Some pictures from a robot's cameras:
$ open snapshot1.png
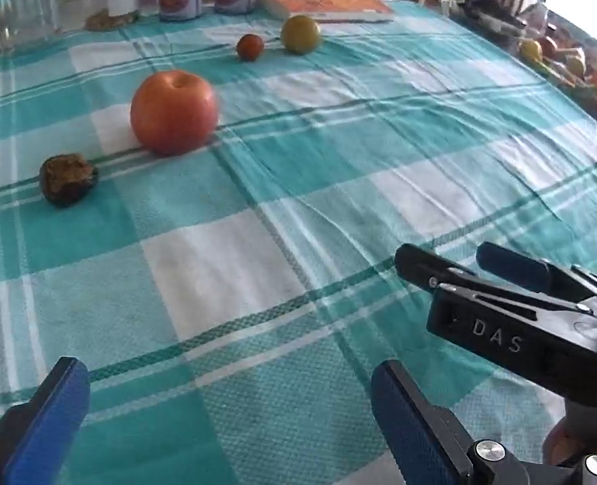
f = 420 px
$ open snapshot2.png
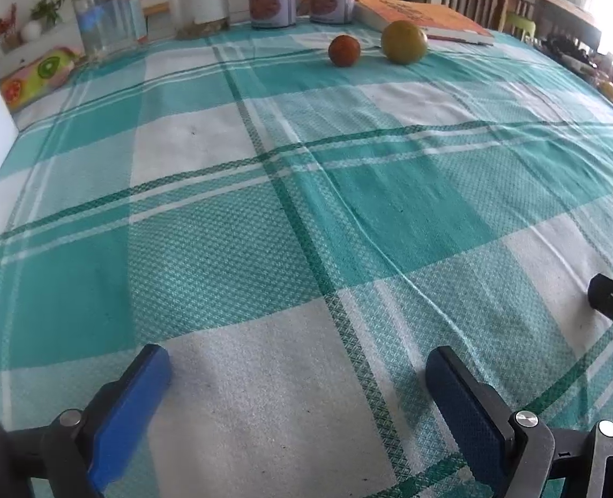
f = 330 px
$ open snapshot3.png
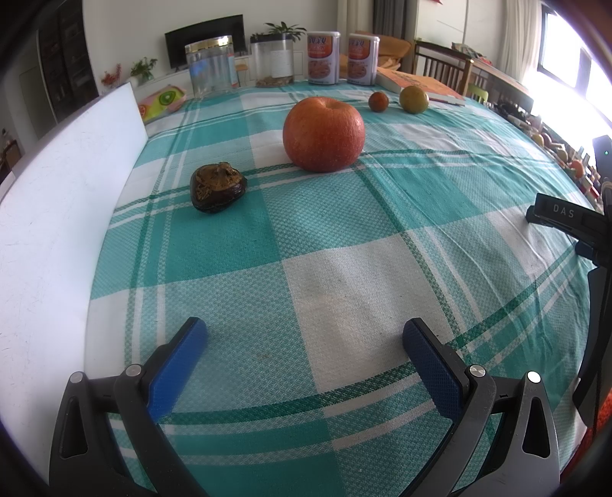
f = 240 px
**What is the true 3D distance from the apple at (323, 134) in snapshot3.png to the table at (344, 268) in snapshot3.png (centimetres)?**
9.7 centimeters

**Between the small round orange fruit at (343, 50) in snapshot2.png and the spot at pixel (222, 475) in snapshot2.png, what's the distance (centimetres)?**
31.3 centimeters

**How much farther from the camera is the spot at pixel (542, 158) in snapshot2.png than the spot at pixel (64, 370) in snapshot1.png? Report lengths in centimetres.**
10.8 centimeters

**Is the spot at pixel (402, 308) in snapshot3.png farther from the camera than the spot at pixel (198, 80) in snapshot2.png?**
no

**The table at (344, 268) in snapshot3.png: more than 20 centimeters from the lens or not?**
no

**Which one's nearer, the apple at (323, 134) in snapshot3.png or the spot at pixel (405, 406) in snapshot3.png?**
the spot at pixel (405, 406) in snapshot3.png

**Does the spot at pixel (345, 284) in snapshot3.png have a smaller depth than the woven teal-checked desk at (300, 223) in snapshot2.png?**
yes

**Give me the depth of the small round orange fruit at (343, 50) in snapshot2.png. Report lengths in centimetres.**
26.1 centimeters

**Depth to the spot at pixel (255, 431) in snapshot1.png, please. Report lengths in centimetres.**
18.1 centimeters

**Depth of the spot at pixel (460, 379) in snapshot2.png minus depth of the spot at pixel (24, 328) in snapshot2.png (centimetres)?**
-2.6 centimeters

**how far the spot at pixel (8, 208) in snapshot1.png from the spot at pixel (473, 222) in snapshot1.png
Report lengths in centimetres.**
35.0 centimeters

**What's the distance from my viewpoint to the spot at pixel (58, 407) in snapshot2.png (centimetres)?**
9.3 centimeters

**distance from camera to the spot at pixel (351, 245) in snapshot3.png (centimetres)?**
14.1 centimeters

